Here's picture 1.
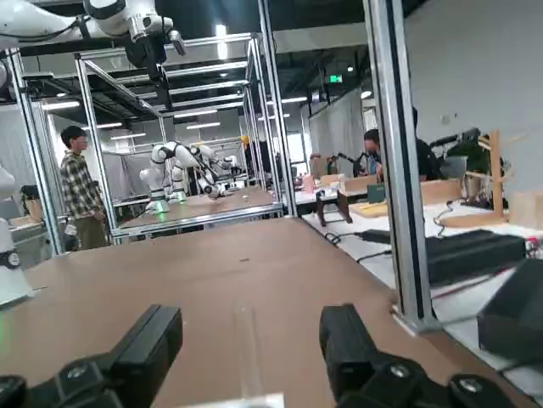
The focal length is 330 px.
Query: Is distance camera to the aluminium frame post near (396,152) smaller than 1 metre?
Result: yes
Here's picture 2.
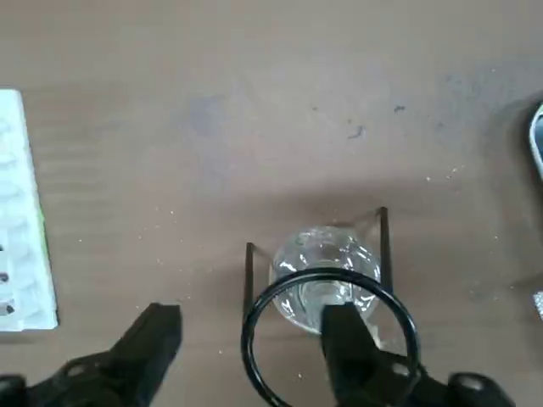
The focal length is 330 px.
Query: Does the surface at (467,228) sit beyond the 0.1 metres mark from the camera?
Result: yes
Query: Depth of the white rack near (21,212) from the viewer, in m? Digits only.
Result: 0.3
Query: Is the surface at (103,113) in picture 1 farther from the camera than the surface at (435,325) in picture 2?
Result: yes
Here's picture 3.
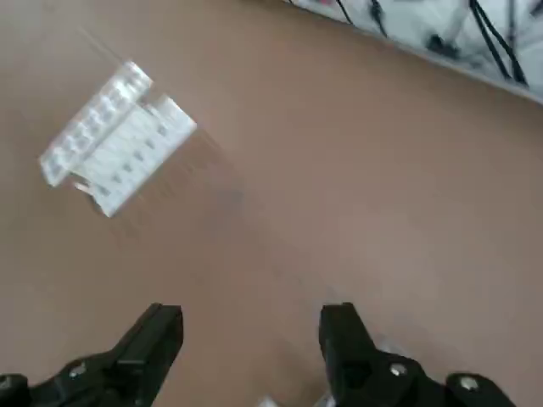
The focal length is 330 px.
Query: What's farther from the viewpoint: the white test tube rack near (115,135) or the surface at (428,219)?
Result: white test tube rack near (115,135)
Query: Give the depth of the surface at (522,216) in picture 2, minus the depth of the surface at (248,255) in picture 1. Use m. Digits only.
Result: -0.8
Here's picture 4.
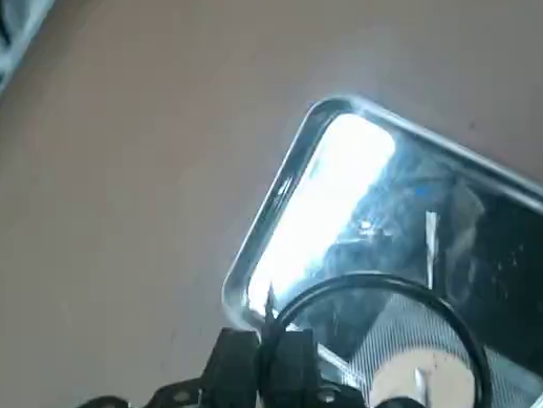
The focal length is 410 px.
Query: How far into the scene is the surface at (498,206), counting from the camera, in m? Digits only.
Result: 0.3
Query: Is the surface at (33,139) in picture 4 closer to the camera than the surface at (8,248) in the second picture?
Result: no
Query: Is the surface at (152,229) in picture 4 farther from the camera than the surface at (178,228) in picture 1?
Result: no
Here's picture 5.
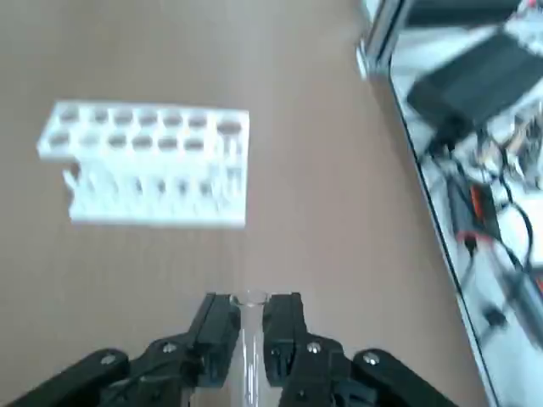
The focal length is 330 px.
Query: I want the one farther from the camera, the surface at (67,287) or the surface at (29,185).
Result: surface at (29,185)
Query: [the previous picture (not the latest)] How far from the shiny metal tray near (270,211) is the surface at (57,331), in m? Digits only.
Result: 0.3
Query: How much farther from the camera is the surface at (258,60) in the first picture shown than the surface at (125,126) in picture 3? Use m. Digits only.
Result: 2.0
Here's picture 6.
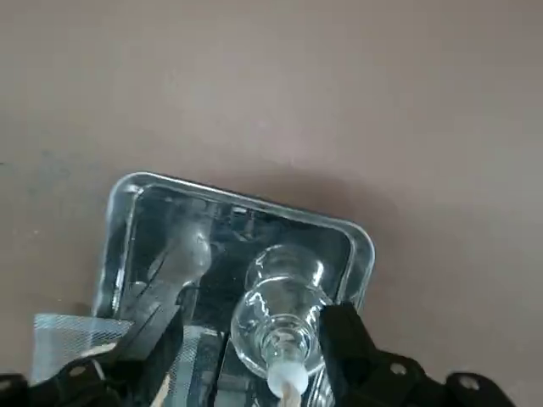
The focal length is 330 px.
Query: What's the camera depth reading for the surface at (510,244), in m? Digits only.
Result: 0.3
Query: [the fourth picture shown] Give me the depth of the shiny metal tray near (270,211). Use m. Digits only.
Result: 0.3
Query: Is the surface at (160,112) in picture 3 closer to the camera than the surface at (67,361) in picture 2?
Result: no
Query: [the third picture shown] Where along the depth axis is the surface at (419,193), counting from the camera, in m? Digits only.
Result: 0.4
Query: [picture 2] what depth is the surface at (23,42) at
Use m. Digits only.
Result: 0.3
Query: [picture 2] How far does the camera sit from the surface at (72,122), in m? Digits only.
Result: 0.3
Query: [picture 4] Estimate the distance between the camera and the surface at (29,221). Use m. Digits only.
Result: 0.4
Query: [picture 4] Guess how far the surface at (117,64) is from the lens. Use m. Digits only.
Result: 0.4
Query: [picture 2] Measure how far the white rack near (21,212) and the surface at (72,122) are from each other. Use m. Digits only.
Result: 0.1
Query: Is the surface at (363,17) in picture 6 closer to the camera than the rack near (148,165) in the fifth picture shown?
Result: yes
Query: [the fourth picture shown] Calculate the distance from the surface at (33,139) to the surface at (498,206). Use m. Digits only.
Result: 0.4
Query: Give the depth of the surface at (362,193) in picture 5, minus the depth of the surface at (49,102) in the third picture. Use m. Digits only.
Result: -0.3
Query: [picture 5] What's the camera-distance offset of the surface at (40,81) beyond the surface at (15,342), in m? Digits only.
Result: 0.2
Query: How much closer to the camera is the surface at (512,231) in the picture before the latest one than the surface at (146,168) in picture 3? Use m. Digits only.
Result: 0.1
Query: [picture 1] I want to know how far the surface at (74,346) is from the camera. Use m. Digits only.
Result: 0.6
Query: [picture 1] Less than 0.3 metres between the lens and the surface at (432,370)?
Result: no
